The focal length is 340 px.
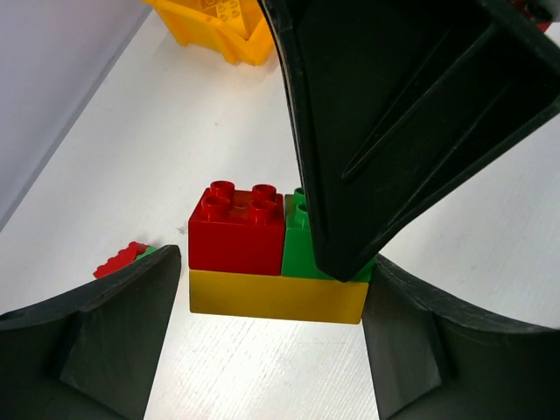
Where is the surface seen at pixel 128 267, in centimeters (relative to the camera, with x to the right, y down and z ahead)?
(-5.0, 1.8, 11.5)

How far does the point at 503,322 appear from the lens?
71 millimetres

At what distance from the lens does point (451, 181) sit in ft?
0.293

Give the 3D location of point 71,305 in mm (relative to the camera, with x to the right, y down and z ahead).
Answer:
(-50, 22, 82)

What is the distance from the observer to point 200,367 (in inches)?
14.38

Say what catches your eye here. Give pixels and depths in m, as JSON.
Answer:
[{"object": "yellow-orange bin", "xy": [214, 21], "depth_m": 0.385}, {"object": "long yellow brick", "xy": [276, 298], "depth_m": 0.122}, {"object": "red brick", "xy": [237, 231], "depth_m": 0.111}]

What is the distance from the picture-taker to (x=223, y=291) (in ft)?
0.395

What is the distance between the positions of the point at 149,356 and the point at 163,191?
34.4 centimetres

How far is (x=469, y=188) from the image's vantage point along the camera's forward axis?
0.343 meters

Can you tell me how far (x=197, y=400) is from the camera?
0.357 meters

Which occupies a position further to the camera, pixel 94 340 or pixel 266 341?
pixel 266 341

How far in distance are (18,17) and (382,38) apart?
1.768 ft

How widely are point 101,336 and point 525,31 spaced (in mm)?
117

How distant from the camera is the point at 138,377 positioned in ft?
0.356

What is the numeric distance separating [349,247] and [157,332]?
0.076m

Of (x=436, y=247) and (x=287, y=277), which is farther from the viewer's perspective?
(x=436, y=247)

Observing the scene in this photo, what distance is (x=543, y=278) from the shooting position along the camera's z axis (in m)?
0.307

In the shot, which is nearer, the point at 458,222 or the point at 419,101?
the point at 419,101
